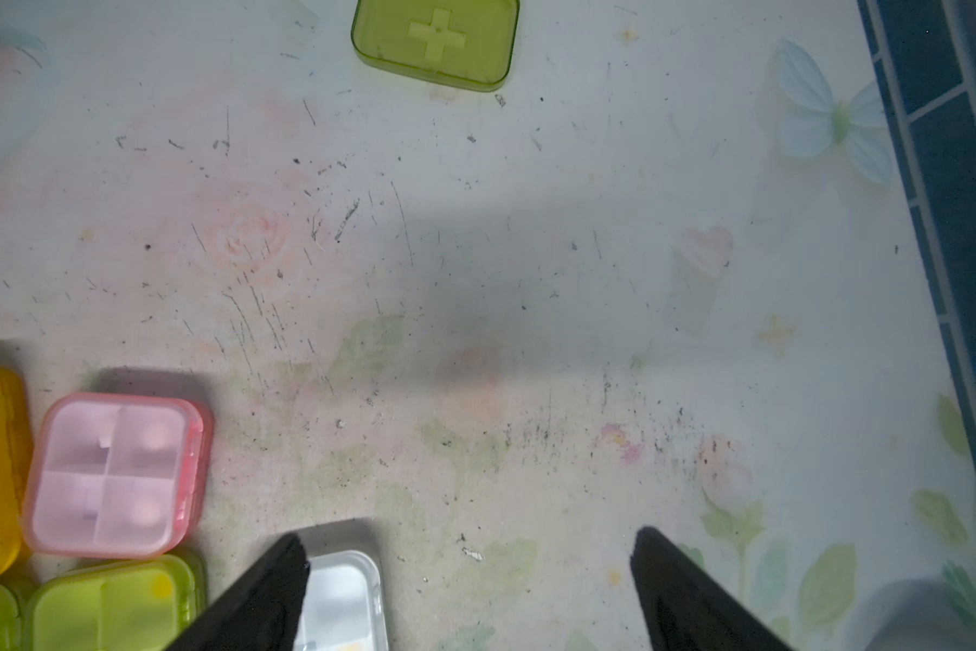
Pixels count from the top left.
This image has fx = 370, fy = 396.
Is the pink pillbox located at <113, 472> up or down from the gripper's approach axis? Down
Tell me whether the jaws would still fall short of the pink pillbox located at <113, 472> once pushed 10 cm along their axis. Nope
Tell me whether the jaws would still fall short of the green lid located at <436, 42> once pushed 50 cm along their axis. Nope
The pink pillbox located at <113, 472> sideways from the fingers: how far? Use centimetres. 17.2 cm left
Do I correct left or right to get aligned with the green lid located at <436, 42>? Left
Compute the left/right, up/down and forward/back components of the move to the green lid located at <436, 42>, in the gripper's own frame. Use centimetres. 1.7 cm left / 14.1 cm up / 23.1 cm forward
